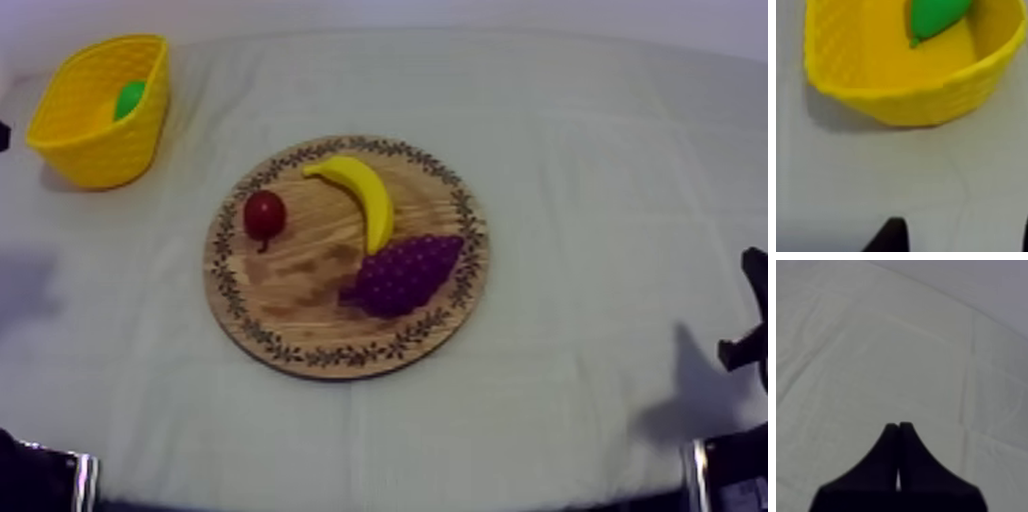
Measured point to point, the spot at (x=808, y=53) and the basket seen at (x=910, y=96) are 10 cm apart.
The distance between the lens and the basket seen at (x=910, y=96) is 32 cm.
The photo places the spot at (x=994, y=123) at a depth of 41 cm.
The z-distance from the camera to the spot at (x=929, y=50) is 45 cm.
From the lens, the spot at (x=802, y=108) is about 46 cm away.
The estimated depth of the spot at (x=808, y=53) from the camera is 34 cm.
